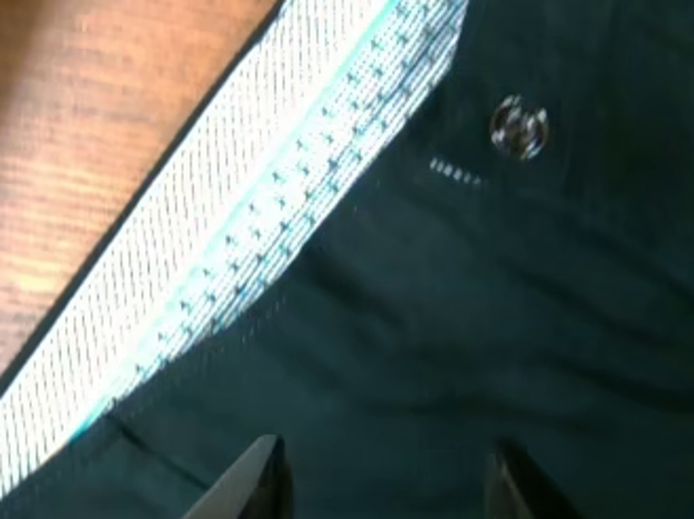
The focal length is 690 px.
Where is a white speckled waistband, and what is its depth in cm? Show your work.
Position in the image: (290, 205)
Edge pixels: (137, 199), (262, 292)
Size in the image = √((262 − 137)² + (292 − 199)²) = 156 px
True size ≈ 3.9 cm
Depth = focal length × true size ÷ size in the image = 690 × 3.9 ÷ 156 = 17.2 cm
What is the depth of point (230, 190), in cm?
17.1
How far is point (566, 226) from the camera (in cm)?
18.9
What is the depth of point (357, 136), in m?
0.174
